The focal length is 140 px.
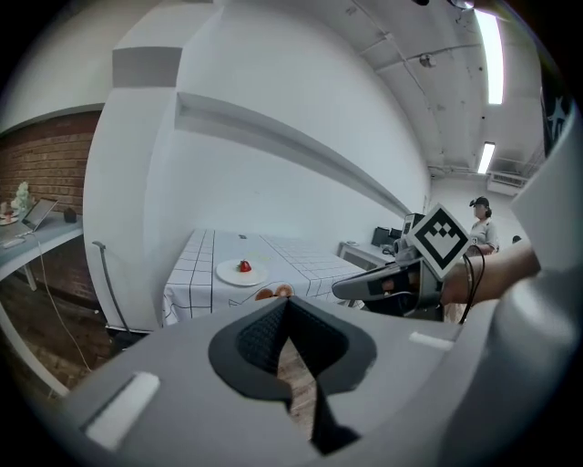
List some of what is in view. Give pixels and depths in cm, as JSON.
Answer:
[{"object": "strawberry", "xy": [243, 267], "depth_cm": 38.1}]

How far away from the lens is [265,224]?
85.7 cm

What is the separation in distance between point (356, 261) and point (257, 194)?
1.160 m

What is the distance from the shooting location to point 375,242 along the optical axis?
1542 mm

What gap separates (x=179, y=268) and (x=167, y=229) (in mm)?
462

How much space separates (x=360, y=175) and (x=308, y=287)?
3.698 feet

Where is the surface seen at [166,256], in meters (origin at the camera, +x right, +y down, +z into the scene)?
(-0.691, 0.145, 0.612)

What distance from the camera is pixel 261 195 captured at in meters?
0.794

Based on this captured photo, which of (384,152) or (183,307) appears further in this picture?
(384,152)

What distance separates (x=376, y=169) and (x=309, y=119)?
2.661ft

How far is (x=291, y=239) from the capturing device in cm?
93.1

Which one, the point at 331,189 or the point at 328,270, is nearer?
the point at 328,270

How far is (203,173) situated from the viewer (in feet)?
2.010

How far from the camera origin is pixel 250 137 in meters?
0.662

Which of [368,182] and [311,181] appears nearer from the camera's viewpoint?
[311,181]

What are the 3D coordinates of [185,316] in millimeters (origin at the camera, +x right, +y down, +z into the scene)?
(-234, 194, 235)

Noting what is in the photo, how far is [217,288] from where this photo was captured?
283 millimetres

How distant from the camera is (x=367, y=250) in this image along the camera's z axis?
115.6cm
